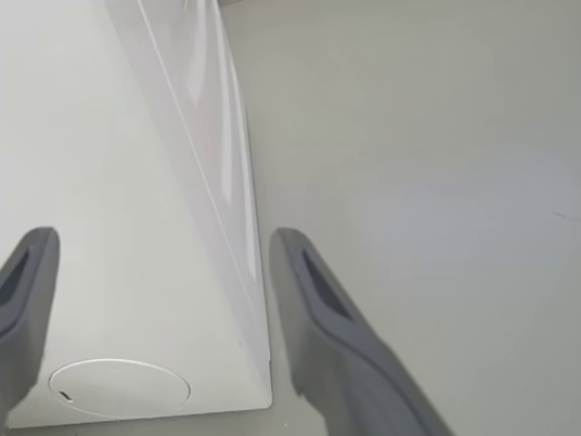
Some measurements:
[request] What depth does the camera see point (564, 259) at?
A) 0.897 m B) 0.500 m
[reply] B) 0.500 m
[request] How far from the camera would you say point (243, 60) is?
A) 0.199 m B) 0.387 m C) 0.750 m D) 0.103 m
[reply] C) 0.750 m
[request] Point (467, 348) — depth?
A) 0.143 m B) 0.312 m C) 0.461 m D) 0.211 m
[reply] C) 0.461 m
[request] Say how far point (35, 219) is from point (504, 86).
A) 1.180 m B) 0.253 m C) 0.546 m D) 0.117 m
[reply] C) 0.546 m
[request] Which is closer to the camera if you compare point (103, 141) and point (199, 161)?
A) point (199, 161) B) point (103, 141)
[reply] B) point (103, 141)
[request] Depth reading at point (504, 86)?
A) 2.345 m B) 0.331 m C) 0.636 m D) 1.221 m
[reply] C) 0.636 m
